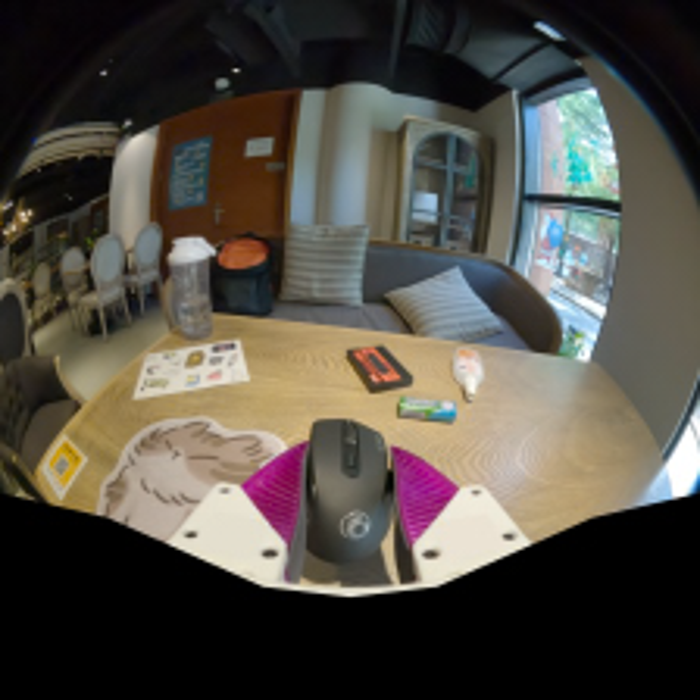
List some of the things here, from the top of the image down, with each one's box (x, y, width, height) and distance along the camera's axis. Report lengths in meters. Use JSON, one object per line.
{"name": "wooden display cabinet", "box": [397, 119, 97, 134], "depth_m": 1.897}
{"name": "striped pillow", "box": [281, 225, 88, 81], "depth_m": 1.341}
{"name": "black orange backpack", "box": [209, 231, 63, 85], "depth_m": 1.223}
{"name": "clear plastic water bottle", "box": [169, 238, 47, 103], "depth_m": 0.447}
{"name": "gray sofa", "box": [269, 238, 293, 115], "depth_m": 1.154}
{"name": "striped pillow", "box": [384, 266, 119, 75], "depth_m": 1.221}
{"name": "white sticker sheet", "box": [134, 341, 116, 59], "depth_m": 0.469}
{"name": "red black cassette tape", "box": [347, 347, 65, 47], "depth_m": 0.477}
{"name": "green battery pack", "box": [397, 397, 59, 25], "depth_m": 0.381}
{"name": "cat-shaped mat", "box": [97, 416, 191, 125], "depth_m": 0.257}

